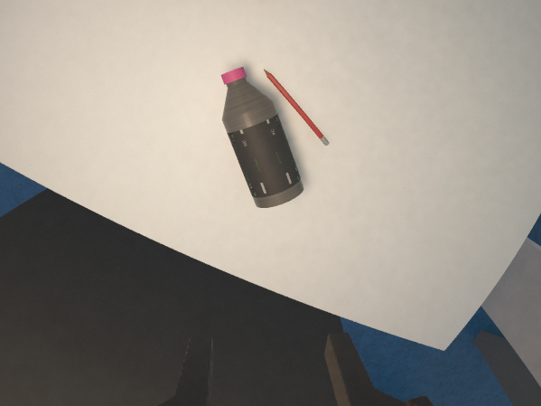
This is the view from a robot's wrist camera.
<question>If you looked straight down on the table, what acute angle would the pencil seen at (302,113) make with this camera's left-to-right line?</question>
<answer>about 50°</answer>
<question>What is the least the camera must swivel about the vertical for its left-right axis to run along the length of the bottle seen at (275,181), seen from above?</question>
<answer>about 70°</answer>
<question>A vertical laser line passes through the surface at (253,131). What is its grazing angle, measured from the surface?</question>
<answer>about 89°</answer>
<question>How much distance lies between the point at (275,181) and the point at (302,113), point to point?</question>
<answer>about 0.10m</answer>
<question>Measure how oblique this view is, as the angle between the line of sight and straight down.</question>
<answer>about 20°</answer>
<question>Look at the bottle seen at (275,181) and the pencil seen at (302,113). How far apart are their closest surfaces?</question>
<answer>about 0.02m</answer>
